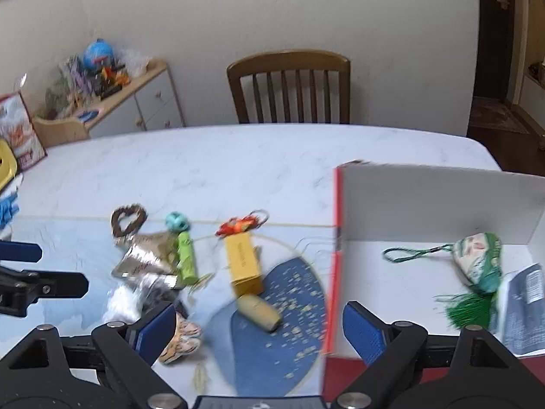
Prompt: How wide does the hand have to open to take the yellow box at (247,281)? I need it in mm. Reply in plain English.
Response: The physical width of the yellow box at (247,281) comes out to 31 mm.

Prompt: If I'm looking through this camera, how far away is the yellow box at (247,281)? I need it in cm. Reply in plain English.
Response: The camera sees the yellow box at (247,281) at a depth of 34 cm.

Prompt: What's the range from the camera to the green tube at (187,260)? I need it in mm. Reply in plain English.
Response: The depth of the green tube at (187,260) is 392 mm.

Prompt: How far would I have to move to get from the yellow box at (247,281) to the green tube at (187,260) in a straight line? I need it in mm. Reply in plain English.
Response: A string stretched from the yellow box at (247,281) to the green tube at (187,260) would measure 94 mm.

